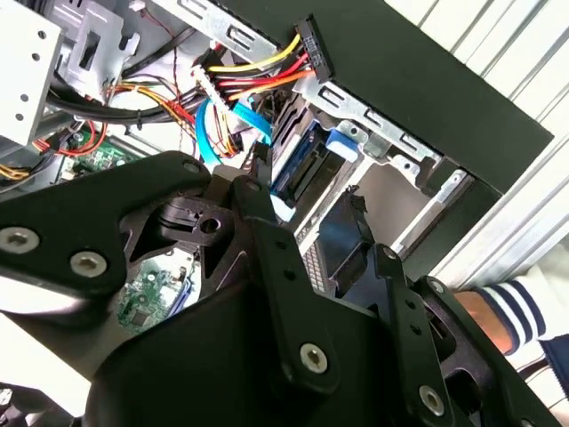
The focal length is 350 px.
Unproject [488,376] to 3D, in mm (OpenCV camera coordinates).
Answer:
(53, 42, 89)

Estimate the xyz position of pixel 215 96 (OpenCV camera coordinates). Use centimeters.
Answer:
(-2.9, -5.0, 15.2)

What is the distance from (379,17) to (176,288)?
34.3 cm

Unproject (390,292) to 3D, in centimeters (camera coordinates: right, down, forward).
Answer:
(2.9, 2.2, 9.6)

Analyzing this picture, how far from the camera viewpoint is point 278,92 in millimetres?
286

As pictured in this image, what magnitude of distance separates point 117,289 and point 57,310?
1.0 cm

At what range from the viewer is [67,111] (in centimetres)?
22.4

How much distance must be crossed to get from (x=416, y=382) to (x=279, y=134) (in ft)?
0.630

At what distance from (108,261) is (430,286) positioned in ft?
0.319

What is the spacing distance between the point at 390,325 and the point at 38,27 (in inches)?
7.02

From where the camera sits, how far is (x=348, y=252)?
128 mm

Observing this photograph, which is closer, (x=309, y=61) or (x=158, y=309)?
(x=309, y=61)

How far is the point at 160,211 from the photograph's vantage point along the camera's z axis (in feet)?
0.320

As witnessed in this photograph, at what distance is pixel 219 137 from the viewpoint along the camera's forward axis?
0.883ft

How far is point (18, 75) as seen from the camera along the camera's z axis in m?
0.156

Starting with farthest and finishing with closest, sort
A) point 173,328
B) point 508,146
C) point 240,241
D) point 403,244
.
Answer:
point 403,244 → point 508,146 → point 240,241 → point 173,328

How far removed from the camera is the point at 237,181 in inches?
4.48

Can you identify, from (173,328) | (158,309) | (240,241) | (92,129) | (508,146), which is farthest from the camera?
(158,309)

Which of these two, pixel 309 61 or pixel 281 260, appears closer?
pixel 281 260

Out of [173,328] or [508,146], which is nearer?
[173,328]

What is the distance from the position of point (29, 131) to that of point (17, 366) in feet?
0.474

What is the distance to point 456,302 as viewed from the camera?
112mm

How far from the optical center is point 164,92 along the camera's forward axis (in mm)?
302
